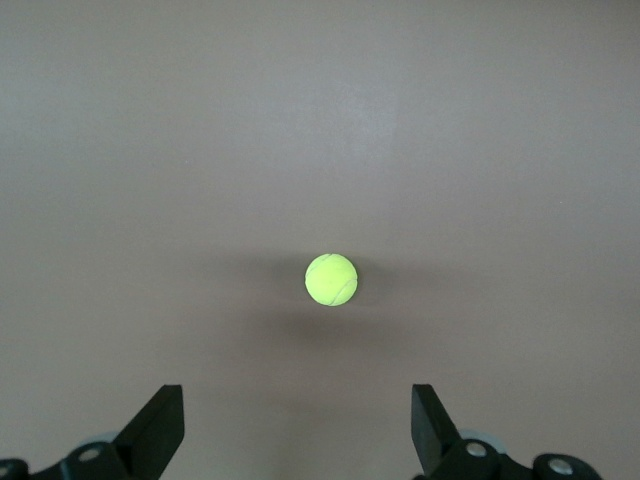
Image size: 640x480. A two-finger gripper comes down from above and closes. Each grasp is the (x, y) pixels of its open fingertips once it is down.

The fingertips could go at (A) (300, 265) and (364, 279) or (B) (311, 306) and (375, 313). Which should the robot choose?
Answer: A

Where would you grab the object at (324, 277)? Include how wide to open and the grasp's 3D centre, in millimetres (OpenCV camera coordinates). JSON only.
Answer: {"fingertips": [[299, 273], [364, 280]], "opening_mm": 85, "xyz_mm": [11, 42, 502]}

